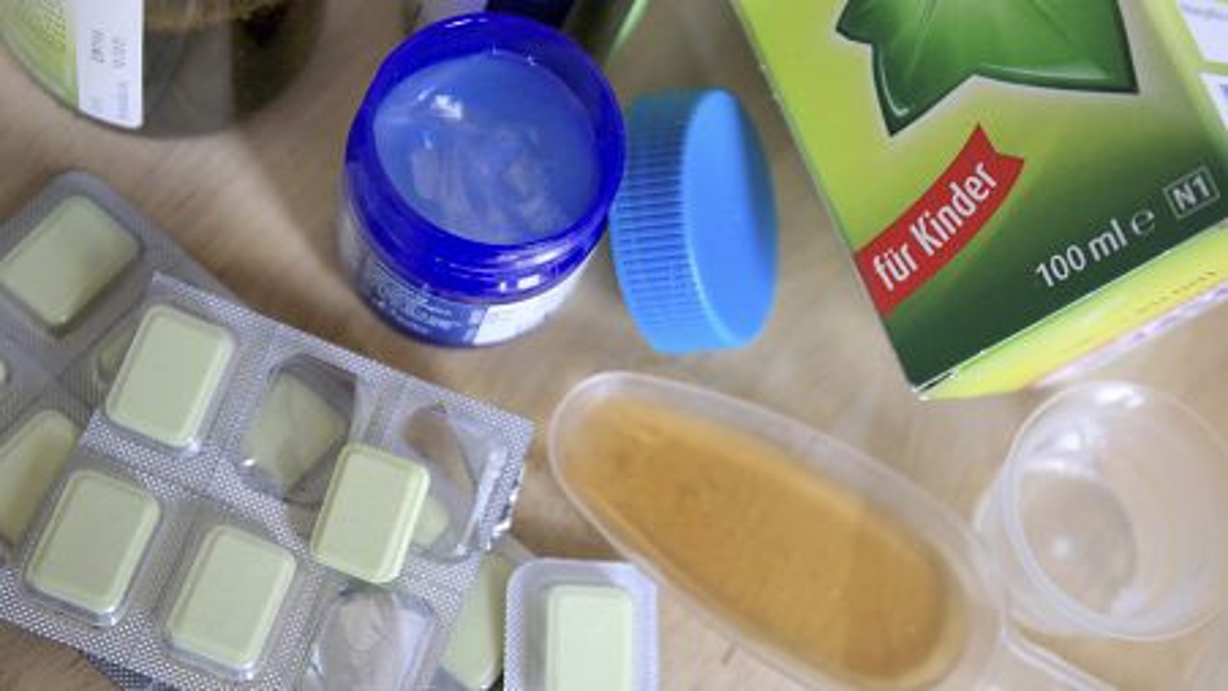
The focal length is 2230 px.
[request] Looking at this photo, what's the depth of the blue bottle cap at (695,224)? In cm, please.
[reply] Estimated at 38.7 centimetres.
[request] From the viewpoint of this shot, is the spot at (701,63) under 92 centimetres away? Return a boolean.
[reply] true
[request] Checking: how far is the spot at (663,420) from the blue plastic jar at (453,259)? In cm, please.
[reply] Close to 6.8 centimetres.
